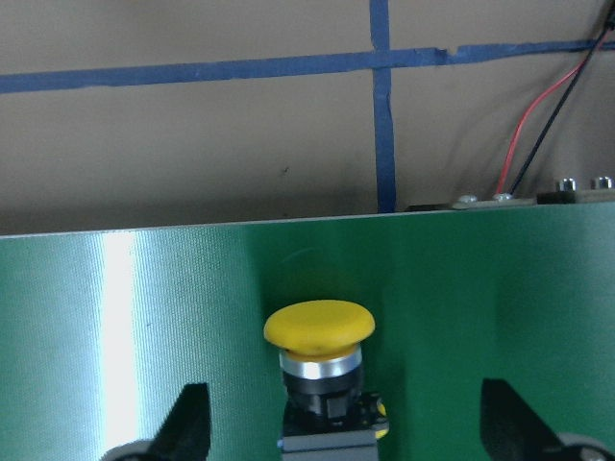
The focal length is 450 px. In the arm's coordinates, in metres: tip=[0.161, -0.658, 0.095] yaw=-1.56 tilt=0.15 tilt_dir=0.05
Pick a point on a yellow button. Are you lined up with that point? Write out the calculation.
Yellow button: pixel (325, 327)
Where the gripper would land: (342, 391)
Gap right in the image ≈ -0.006 m
Gap up in the image ≈ 0.023 m
Image right, in the arm's axes = (cos(yaw), sin(yaw)) = (cos(-1.56), sin(-1.56)) = (0.011, -1.000)
Image up, in the arm's axes = (-sin(yaw), cos(yaw)) = (1.000, 0.011)
Move = gap right · image right + gap up · image up = -0.006 · (0.011, -1.000) + 0.023 · (1.000, 0.011) = (0.023, 0.006) m
New position = tip + move = (0.161, -0.658) + (0.023, 0.006) = (0.184, -0.652) m
Distance to move = √(0.023² + 0.006²) = 0.024 m
Lined up (within 0.02 m)? 0.024 ≥ 0.02, so no
